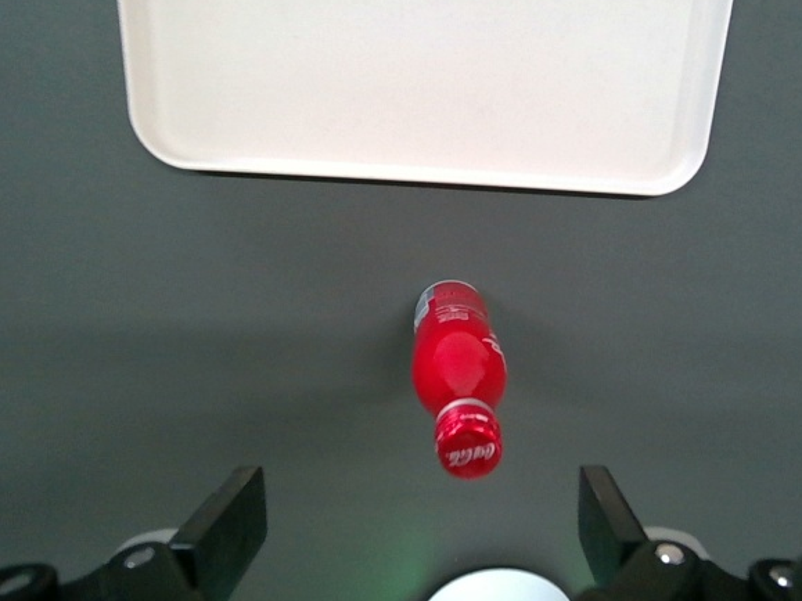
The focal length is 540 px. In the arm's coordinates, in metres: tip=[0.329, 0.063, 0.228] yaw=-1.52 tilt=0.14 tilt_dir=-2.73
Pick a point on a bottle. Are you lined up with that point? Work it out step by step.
Bottle: pixel (459, 370)
Where the gripper would land: (420, 281)
Error right in the image ≈ 0.018 m
Error up in the image ≈ -0.011 m
Image right, in the arm's axes = (cos(yaw), sin(yaw)) = (cos(-1.52), sin(-1.52)) = (0.051, -0.999)
Image up, in the arm's axes = (-sin(yaw), cos(yaw)) = (0.999, 0.051)
Move = error right × image right + error up × image up = 0.018 × (0.051, -0.999) + (-0.011) × (0.999, 0.051) = (-0.010, -0.019) m
New position = tip + move = (0.329, 0.063) + (-0.010, -0.019) = (0.319, 0.044) m
Length of the move = √((-0.010)² + (-0.019)²) = 0.021 m
Lined up (within 0.02 m)? 0.021 ≥ 0.02, so no
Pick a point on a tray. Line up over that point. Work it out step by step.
Tray: pixel (416, 71)
Where the gripper would land: (420, 281)
Error right in the image ≈ 0.002 m
Error up in the image ≈ 0.143 m
Image right, in the arm's axes = (cos(yaw), sin(yaw)) = (cos(-1.52), sin(-1.52)) = (0.051, -0.999)
Image up, in the arm's axes = (-sin(yaw), cos(yaw)) = (0.999, 0.051)
Move = error right × image right + error up × image up = 0.002 × (0.051, -0.999) + 0.143 × (0.999, 0.051) = (0.143, 0.005) m
New position = tip + move = (0.329, 0.063) + (0.143, 0.005) = (0.472, 0.068) m
Length of the move = √(0.143² + 0.005²) = 0.143 m
Lined up to begin with (within 0.02 m)? 0.143 ≥ 0.02, so no
